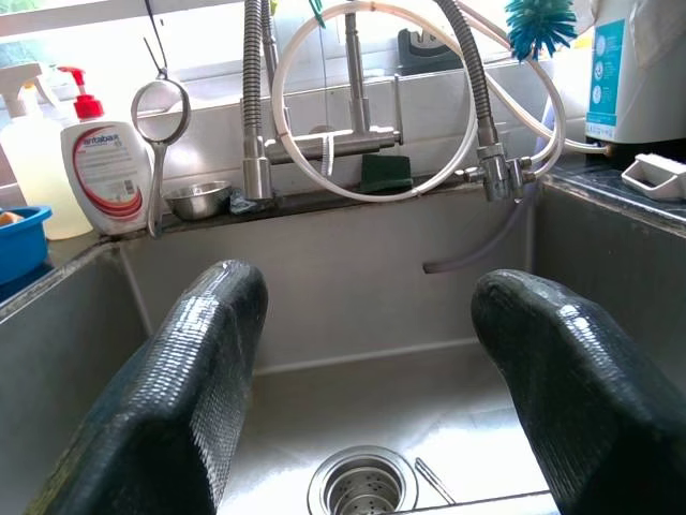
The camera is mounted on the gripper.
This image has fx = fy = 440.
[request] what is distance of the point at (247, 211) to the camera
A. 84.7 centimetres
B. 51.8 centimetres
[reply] B. 51.8 centimetres
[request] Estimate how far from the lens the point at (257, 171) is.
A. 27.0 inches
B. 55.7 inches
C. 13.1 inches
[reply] C. 13.1 inches
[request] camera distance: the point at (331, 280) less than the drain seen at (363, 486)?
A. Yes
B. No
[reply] B. No
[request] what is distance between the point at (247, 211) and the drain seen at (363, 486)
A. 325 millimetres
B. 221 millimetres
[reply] A. 325 millimetres
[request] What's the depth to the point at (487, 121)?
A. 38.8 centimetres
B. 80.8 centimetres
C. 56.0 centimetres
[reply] A. 38.8 centimetres
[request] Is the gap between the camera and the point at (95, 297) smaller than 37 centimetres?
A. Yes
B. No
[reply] B. No
